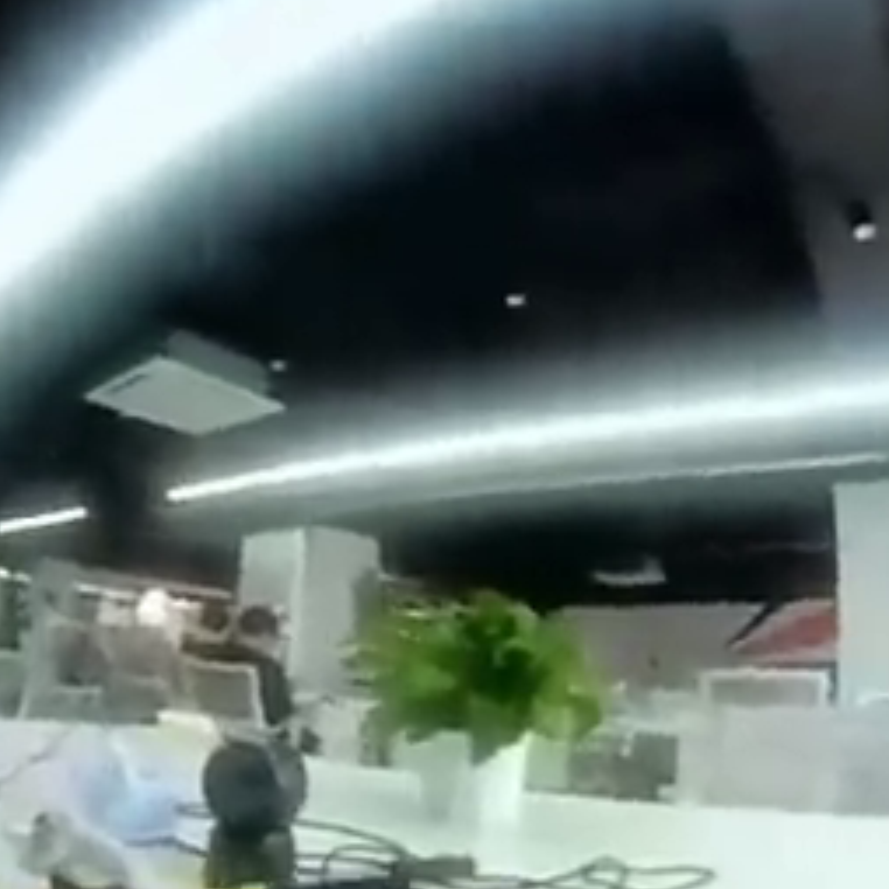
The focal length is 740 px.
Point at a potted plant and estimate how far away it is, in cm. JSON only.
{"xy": [481, 673], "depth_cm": 89.9}
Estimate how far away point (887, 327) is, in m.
2.764
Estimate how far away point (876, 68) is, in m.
1.509
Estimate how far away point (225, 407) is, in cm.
409.7
